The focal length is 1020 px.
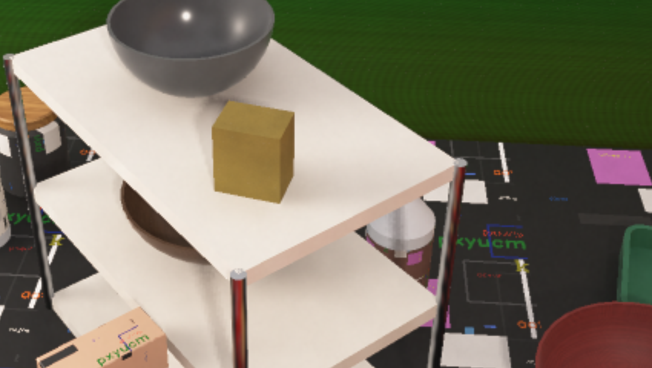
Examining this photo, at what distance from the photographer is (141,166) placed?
2.524 ft

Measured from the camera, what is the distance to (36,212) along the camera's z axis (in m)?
0.994

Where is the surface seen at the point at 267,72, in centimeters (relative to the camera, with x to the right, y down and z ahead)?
(-5.1, -9.7, 88.2)

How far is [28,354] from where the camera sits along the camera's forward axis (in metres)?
1.023

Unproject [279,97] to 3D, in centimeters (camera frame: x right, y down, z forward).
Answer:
(-3.9, -7.3, 85.1)

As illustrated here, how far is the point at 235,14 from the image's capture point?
0.891 m

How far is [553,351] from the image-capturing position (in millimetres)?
992

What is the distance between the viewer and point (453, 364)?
1.035m

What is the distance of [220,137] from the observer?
716mm

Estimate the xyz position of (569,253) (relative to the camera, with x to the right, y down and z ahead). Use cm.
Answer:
(27.4, 7.8, 117.3)

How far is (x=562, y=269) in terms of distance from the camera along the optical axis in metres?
1.152

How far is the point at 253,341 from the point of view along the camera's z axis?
0.831 m
